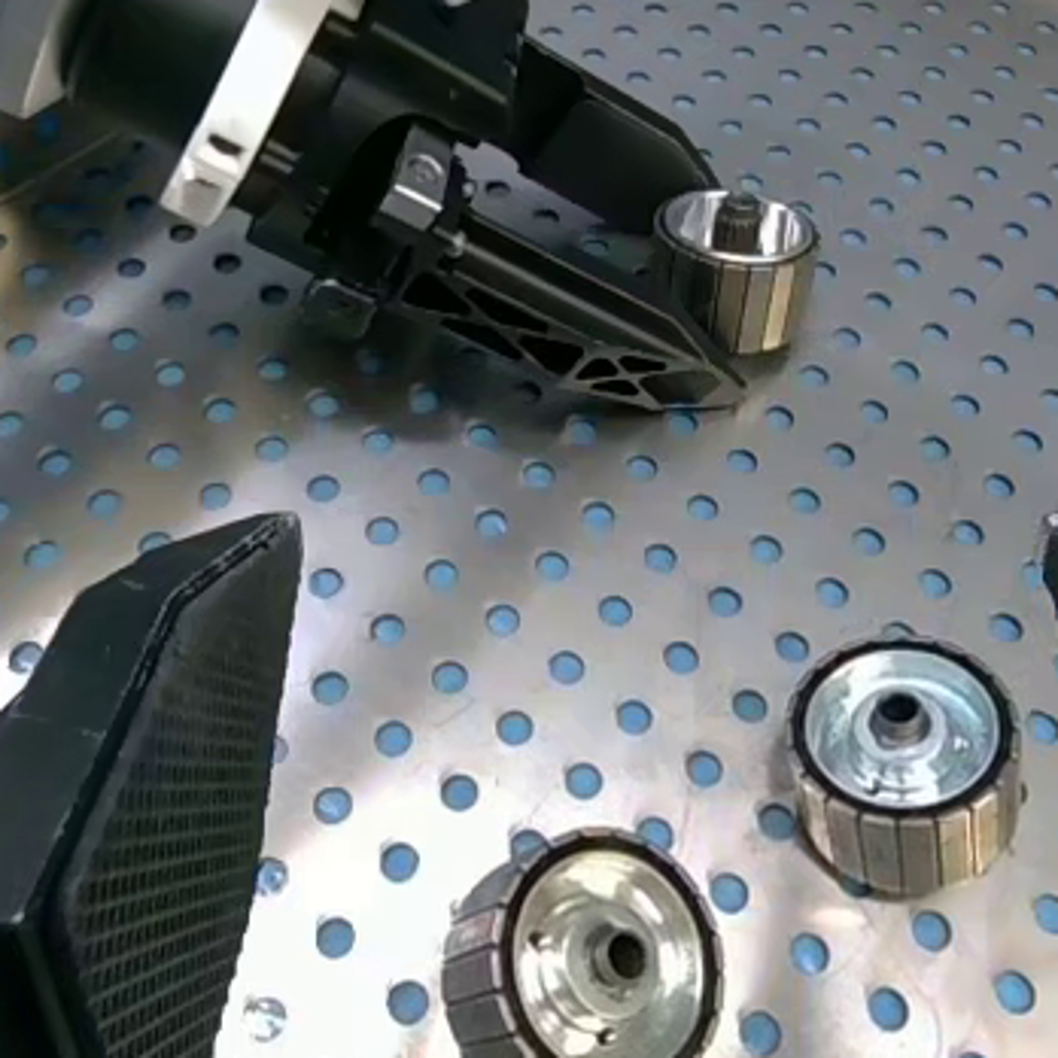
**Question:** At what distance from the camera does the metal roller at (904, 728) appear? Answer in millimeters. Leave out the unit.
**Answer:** 184

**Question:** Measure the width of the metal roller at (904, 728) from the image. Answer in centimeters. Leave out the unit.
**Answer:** 3.2

